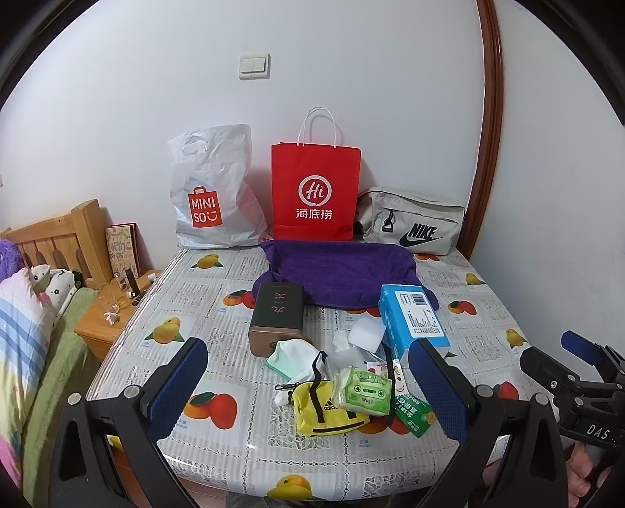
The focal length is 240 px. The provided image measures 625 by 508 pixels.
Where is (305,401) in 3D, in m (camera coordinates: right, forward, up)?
(-0.004, 0.262, -0.158)

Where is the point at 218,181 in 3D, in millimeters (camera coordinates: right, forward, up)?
(-209, 503, 209)

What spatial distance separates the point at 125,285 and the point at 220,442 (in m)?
0.751

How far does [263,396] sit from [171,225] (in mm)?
708

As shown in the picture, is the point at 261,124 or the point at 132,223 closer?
the point at 261,124

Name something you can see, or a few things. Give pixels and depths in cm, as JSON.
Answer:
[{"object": "yellow pouch", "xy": [326, 410], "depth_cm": 27.1}]

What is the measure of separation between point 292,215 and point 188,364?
1.928ft

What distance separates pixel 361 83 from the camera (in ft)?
1.759

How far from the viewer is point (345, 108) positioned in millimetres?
583

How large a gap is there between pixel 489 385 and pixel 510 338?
167 mm

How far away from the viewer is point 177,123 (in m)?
0.564

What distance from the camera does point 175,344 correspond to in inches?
14.10

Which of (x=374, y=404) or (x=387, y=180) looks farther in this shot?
(x=387, y=180)

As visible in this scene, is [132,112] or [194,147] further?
[132,112]

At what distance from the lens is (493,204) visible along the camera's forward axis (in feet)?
2.140

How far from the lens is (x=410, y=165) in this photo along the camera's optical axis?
0.681 metres

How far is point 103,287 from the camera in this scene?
695 millimetres

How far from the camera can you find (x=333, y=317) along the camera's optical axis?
0.450m
